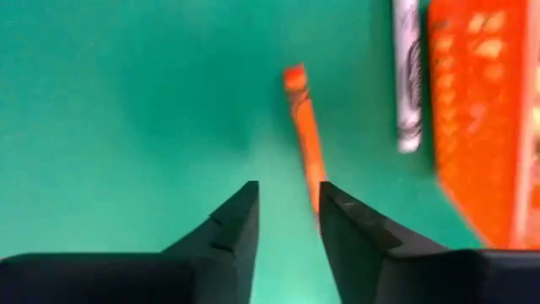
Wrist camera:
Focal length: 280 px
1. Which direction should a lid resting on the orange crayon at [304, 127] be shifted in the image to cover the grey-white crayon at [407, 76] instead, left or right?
Right.
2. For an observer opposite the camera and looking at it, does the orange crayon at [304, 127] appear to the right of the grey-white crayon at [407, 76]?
Yes.
